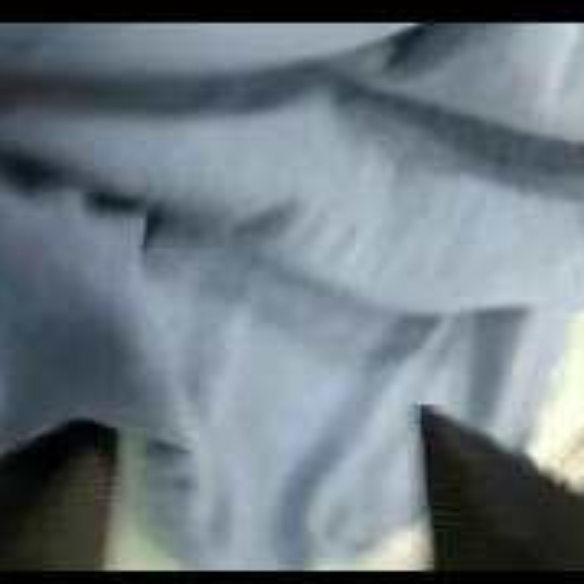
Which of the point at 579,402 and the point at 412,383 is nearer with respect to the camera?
the point at 412,383

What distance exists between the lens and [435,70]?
0.762 ft

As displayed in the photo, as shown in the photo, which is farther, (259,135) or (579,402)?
(579,402)

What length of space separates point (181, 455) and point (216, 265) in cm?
5.1

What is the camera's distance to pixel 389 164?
0.233 m

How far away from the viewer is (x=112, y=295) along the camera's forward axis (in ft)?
0.549

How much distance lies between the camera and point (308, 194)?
0.209 metres

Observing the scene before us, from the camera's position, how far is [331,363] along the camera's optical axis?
244 millimetres

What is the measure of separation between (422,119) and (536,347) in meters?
0.174

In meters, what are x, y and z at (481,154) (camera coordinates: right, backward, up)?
(0.065, -0.272, 0.047)

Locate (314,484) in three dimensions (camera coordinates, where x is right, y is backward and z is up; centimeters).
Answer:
(0.8, -26.0, -6.4)

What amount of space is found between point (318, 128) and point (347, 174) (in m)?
0.020

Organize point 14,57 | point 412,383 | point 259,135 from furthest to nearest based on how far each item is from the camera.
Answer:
point 412,383
point 259,135
point 14,57

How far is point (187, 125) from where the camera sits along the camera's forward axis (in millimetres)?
170

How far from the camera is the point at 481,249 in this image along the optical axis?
0.296 meters

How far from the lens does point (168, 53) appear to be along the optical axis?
160 mm

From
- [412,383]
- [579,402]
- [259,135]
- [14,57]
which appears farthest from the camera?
[579,402]

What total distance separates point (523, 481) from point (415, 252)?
0.175m

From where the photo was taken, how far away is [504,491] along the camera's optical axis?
88mm

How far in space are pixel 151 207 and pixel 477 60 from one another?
128 millimetres

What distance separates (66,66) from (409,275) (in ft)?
0.486

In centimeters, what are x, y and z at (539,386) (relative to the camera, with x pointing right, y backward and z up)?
(12.5, -39.6, -4.8)

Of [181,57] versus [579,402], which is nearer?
[181,57]
